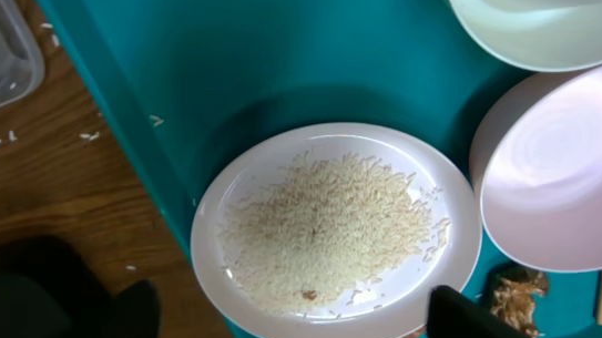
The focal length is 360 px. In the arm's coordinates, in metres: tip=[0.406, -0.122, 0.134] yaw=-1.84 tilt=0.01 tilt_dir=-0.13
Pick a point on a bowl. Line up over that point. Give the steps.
Bowl: at (342, 327)
Where the gripper would land: (294, 139)
Error right in the picture ≈ 0.039 m
Error up in the picture ≈ -0.161 m
Picture right, in the arm's axes = (cos(yaw), sin(yaw)) = (cos(-1.84), sin(-1.84)) = (-0.266, -0.964)
Picture up, in the arm's axes = (-sin(yaw), cos(yaw)) = (0.964, -0.266)
Move = error right × picture right + error up × picture up = 0.039 × (-0.266, -0.964) + (-0.161) × (0.964, -0.266) = (-0.166, 0.005) m
New position = tip + move = (0.406, -0.122) + (-0.166, 0.005) = (0.240, -0.117) m
Length of the move = √((-0.166)² + 0.005²) = 0.166 m
Lined up before the move (within 0.02 m)? 0.166 ≥ 0.02, so no
